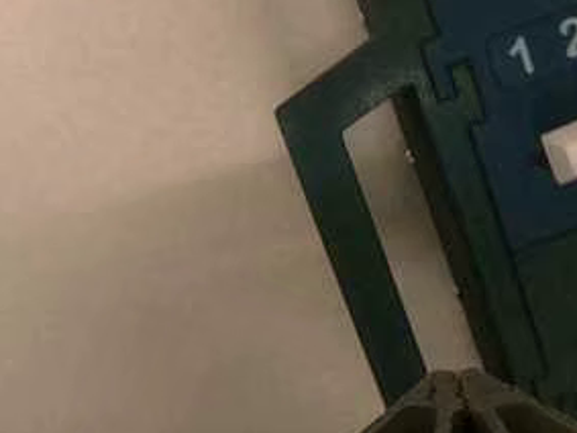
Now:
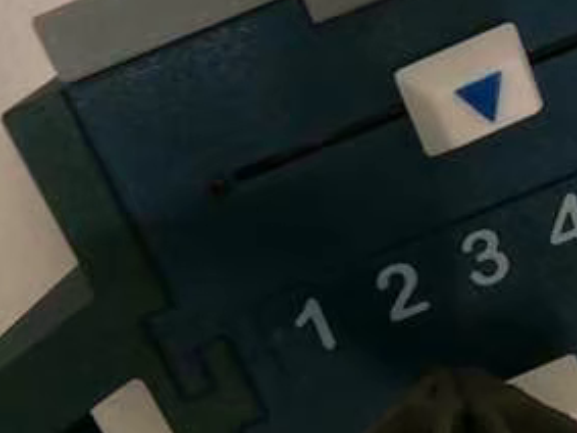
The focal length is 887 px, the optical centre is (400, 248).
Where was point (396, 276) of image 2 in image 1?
[572, 26]
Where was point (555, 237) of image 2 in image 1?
out of view
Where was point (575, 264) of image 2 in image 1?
out of view
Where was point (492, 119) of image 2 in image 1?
out of view
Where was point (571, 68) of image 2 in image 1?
out of view
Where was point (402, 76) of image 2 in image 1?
out of view
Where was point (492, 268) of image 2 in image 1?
out of view
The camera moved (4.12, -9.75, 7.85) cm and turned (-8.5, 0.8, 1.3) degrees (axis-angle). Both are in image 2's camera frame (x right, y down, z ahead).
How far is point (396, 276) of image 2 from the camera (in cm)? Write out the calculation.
In image 1: (572, 26)
Lens distortion: small
Corrected for the turn = (572, 26) rotated by (8.5, -0.8, -1.3) degrees = (561, -124)
Shift in y = -124 - 276 = -400 px
Pixels from centre = -124 - 248 = -372 px
Depth = (focal length * move down - pixels from centre * move ahead) / shift = (887 * (-9.75) - (-372) * 7.85) / (-400) = (-8648.25 - (-2920.2)) / (-400) = -5728.05 / (-400) = 14.3 cm
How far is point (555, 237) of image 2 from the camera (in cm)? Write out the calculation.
In image 1: out of view, so can't triangulate
Estimated depth ~ 14.6 cm
